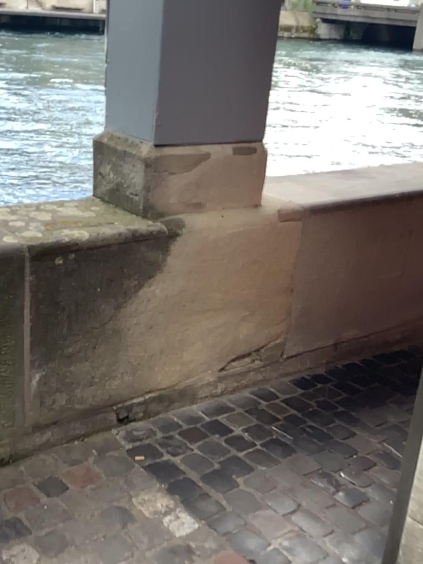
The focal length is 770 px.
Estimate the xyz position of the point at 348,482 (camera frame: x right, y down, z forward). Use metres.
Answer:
(0.41, 0.61, 2.35)

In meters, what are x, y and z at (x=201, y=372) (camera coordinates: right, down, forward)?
(-0.04, 0.32, 2.72)

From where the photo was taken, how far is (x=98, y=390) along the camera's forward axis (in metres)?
2.46

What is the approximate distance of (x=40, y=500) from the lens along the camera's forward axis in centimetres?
212

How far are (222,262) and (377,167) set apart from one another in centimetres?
113

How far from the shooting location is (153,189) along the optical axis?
243cm

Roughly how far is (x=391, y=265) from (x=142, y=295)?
124 cm

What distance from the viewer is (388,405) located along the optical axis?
9.32 feet

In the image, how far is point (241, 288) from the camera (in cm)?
271

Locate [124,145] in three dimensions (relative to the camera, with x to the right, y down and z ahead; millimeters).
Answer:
(-276, -432, 2447)

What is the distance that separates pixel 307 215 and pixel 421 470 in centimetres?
133

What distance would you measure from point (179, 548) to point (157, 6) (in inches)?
60.5

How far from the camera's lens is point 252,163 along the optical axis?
2643mm

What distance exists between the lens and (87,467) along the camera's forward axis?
229 cm

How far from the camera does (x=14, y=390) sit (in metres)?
2.25

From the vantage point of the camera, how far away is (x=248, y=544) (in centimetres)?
203
